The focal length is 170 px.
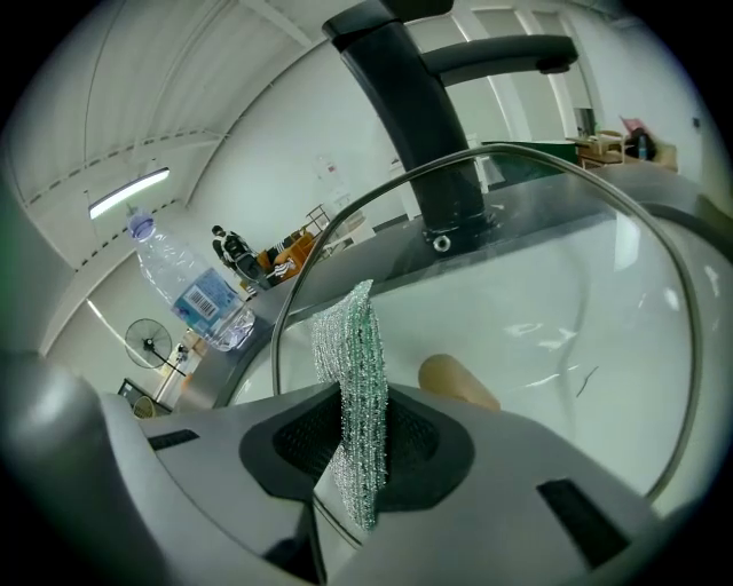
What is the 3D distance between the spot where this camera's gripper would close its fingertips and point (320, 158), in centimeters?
242.2

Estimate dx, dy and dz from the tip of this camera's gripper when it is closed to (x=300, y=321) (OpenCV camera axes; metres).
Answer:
(-0.056, -0.029, 0.063)

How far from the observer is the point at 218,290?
16.9 cm

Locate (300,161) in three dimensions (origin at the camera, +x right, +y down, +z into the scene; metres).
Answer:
(-0.882, -1.941, 2.029)

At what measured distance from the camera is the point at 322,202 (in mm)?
2394

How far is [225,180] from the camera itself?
7.231ft

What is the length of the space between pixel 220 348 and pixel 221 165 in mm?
3715

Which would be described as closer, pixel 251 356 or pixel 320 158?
pixel 251 356

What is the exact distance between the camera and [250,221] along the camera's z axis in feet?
8.853

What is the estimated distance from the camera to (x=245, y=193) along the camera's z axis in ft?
7.757

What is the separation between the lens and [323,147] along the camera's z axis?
6.182 feet

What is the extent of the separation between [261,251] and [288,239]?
745 millimetres

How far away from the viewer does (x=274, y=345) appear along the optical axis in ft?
0.473

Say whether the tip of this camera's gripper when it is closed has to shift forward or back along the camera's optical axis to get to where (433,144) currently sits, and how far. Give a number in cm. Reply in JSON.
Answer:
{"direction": "back", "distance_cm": 2.4}

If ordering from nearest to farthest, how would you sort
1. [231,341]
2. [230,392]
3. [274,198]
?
[230,392] → [231,341] → [274,198]

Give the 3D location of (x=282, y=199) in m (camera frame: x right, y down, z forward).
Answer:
(-1.278, -1.561, 2.410)

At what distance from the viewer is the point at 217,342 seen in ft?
0.555

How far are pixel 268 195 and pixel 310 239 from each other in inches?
42.28

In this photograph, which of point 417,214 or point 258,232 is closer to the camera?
point 417,214

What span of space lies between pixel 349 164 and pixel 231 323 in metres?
2.604

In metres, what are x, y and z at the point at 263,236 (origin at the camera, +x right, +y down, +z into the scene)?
(-1.829, -1.135, 2.875)

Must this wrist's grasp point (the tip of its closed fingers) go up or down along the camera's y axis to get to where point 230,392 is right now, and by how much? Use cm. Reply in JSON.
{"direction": "down", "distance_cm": 4.3}

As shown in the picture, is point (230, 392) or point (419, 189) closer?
point (419, 189)

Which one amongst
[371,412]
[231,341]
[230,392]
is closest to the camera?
[371,412]

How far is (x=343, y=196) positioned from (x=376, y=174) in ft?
1.990

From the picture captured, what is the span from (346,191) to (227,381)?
2.265 meters

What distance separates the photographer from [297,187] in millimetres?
2272
